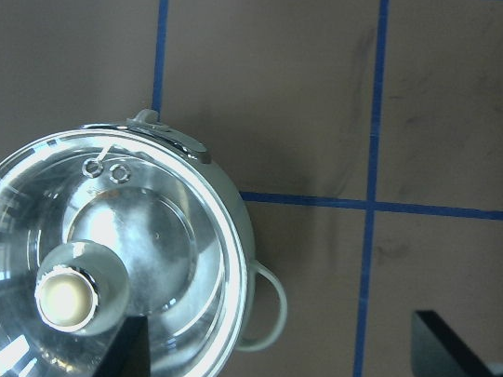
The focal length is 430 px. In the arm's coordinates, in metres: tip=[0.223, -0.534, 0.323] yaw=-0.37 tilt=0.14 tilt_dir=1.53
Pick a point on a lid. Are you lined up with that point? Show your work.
Lid: at (97, 227)
Spot straight below the gripper: (270, 226)
Gap right in the image ~ -0.157 m
Gap up in the image ~ 0.012 m
Image right, in the arm's axes = (cos(yaw), sin(yaw)) = (cos(-0.37), sin(-0.37)) = (0.932, -0.362)
Image up, in the arm's axes = (-sin(yaw), cos(yaw)) = (0.362, 0.932)
Move = gap right * image right + gap up * image up = -0.157 * (0.932, -0.362) + 0.012 * (0.362, 0.932) = (-0.142, 0.068) m
New position = tip + move = (0.223, -0.534) + (-0.142, 0.068) = (0.081, -0.466) m
Distance to move = sqrt((-0.142)**2 + 0.068**2) = 0.157 m
Lined up (within 0.02 m)? 0.157 >= 0.02, so no
